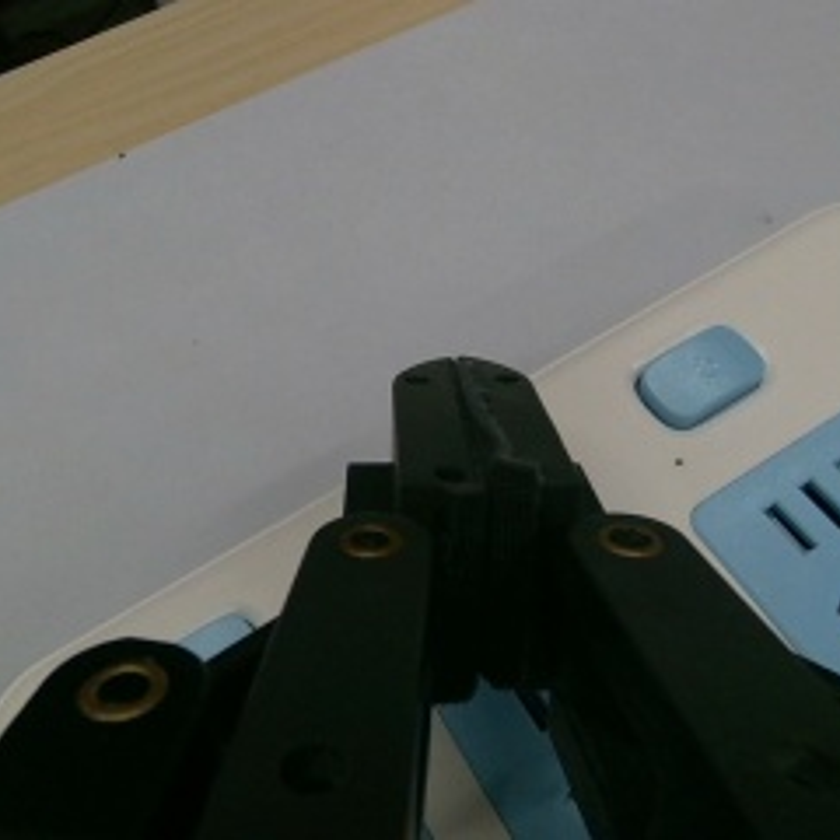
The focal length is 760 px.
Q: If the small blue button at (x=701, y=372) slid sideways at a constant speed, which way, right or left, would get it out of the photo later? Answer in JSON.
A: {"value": "left"}
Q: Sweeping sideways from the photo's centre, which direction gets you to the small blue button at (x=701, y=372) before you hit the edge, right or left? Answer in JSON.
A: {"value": "right"}
